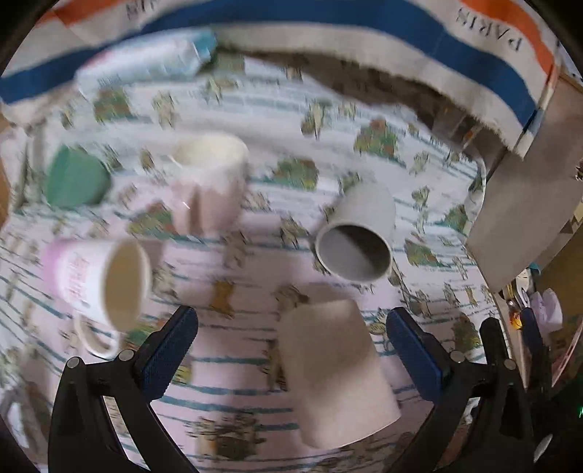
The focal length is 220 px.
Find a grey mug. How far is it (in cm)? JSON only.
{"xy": [355, 235], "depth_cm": 29.8}
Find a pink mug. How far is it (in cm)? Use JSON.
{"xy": [211, 186], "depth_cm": 19.8}
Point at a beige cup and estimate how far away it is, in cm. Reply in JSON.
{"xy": [337, 371], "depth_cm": 12.5}
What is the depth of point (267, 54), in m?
0.29
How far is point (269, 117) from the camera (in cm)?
25.0
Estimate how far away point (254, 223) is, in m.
0.28
